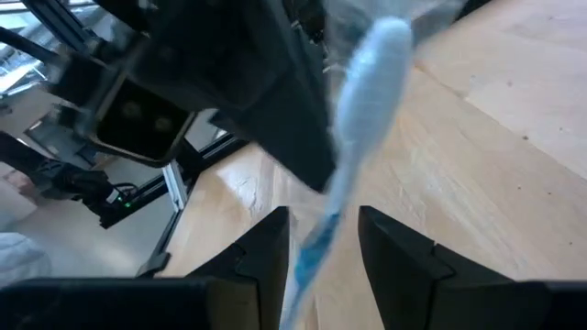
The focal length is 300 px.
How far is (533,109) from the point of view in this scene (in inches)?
9.32

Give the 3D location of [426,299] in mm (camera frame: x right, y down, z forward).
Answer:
(27, 28, 61)

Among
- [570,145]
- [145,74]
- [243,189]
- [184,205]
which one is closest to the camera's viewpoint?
[145,74]

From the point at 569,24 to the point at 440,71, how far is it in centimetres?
12.0

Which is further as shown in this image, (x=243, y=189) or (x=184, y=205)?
(x=184, y=205)

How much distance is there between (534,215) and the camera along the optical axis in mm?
175

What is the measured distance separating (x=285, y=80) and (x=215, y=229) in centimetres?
31.9

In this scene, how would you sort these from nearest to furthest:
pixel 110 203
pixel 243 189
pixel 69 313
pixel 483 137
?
pixel 69 313 < pixel 483 137 < pixel 243 189 < pixel 110 203

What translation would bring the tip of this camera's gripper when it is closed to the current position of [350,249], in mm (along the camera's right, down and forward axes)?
(33, 47, 124)

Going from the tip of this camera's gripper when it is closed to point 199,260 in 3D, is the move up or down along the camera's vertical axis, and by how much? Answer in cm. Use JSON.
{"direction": "down", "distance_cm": 9.2}

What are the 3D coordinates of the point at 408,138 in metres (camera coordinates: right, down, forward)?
(0.115, -0.028, 0.300)

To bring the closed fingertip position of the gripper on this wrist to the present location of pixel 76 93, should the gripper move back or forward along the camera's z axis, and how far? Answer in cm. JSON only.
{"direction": "forward", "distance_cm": 2.8}

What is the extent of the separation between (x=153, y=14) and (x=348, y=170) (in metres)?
0.09

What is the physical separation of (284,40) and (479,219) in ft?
0.57

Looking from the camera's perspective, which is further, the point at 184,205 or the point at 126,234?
the point at 126,234

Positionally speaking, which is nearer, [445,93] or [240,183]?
[445,93]

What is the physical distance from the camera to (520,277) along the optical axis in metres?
0.16

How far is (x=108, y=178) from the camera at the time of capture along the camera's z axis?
642 mm

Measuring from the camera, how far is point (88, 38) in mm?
460

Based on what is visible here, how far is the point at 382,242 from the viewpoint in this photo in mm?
82

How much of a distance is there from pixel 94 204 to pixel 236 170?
1.173 feet

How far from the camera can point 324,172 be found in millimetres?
94

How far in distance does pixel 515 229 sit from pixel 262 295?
179 millimetres

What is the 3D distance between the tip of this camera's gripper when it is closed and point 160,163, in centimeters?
10.3

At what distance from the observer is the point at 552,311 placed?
35mm

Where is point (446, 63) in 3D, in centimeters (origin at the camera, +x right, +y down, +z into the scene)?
(19.1, -13.0, 37.3)

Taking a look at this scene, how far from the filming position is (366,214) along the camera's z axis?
0.10 metres
